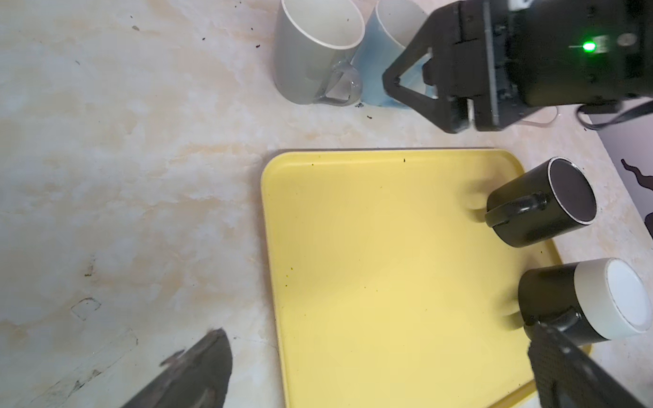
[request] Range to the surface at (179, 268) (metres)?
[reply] 0.275
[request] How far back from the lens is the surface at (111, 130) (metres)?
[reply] 0.293
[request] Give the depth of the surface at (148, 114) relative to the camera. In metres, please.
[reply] 0.307
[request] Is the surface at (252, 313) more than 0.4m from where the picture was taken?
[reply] no
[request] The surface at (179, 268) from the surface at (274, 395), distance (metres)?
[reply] 0.117
